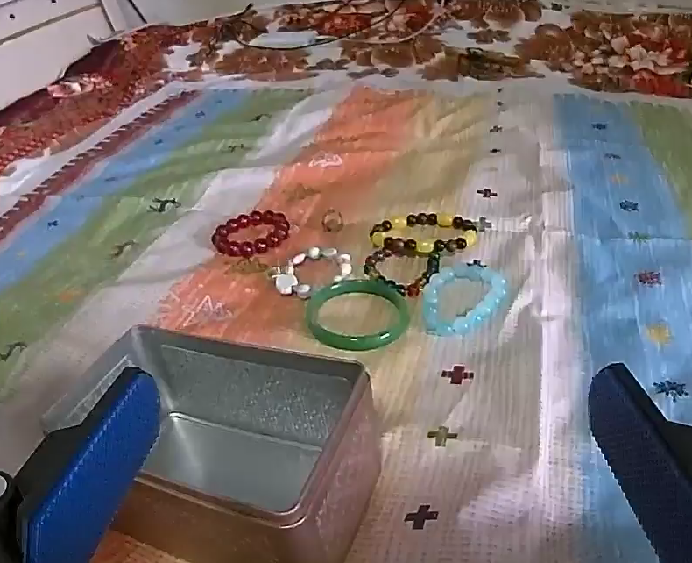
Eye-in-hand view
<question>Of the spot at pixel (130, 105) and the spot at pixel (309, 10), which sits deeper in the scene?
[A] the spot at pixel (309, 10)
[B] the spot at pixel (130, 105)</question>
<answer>[A] the spot at pixel (309, 10)</answer>
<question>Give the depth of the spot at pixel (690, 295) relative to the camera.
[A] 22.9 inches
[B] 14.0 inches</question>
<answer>[B] 14.0 inches</answer>
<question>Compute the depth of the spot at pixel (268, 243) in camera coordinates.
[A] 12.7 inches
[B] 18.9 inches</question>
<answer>[B] 18.9 inches</answer>
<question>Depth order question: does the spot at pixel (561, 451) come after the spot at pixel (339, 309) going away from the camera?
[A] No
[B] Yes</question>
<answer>[A] No</answer>
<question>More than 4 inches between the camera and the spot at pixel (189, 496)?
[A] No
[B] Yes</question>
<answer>[B] Yes</answer>
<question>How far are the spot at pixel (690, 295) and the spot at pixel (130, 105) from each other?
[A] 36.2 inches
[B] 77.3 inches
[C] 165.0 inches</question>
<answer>[A] 36.2 inches</answer>
